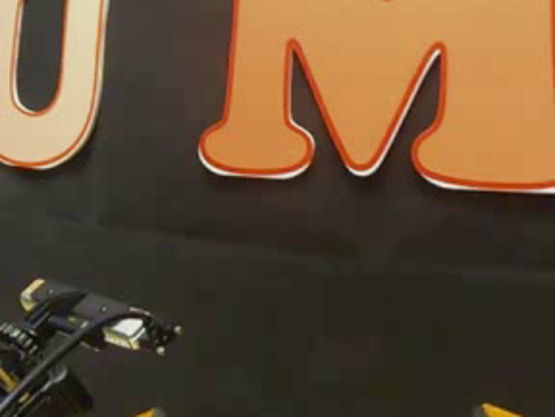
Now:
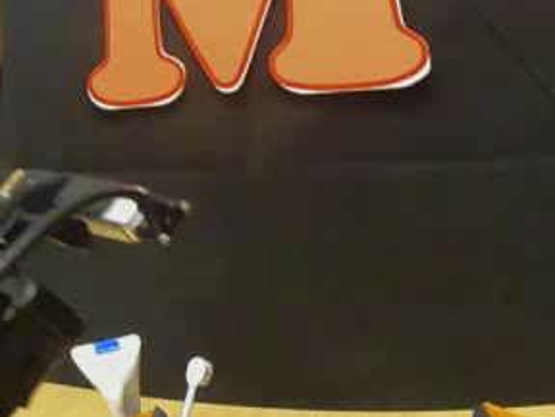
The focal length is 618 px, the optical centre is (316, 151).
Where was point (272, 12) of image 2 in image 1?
[422, 93]
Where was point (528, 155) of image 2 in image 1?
out of view
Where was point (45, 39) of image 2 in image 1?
[154, 83]
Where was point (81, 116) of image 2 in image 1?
[186, 175]
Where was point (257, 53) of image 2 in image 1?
[399, 136]
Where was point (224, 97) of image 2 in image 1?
[354, 179]
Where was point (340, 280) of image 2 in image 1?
[449, 385]
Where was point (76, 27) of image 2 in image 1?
[191, 76]
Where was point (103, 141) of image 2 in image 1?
[206, 206]
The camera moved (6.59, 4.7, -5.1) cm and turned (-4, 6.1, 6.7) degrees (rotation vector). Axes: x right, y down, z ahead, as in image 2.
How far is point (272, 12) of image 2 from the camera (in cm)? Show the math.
Same point in image 1: (422, 93)
Lens distortion: too large to triangulate
Depth by eye ≈ 56.7 cm
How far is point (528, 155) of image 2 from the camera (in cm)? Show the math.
Same point in image 1: out of view, so can't triangulate
Depth by eye ≈ 52.5 cm
